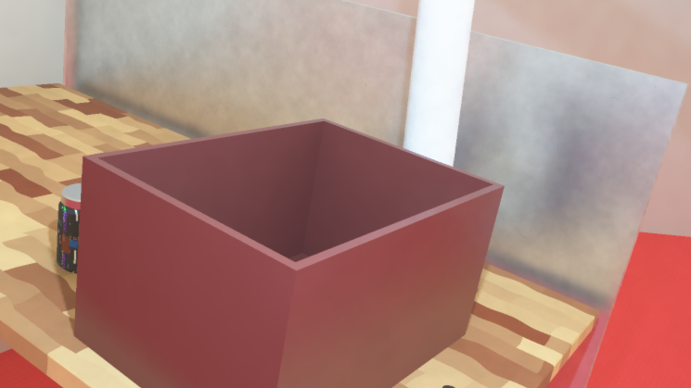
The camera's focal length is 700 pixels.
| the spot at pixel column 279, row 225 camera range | 40.7 inches |
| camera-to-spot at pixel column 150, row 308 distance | 28.0 inches |
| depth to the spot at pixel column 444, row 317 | 34.7 inches |
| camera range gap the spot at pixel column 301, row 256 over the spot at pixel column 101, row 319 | 12.9 inches |
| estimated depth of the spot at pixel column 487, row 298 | 42.4 inches |
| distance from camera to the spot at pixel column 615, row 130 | 42.0 inches |
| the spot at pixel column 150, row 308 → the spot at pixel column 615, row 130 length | 28.9 inches |
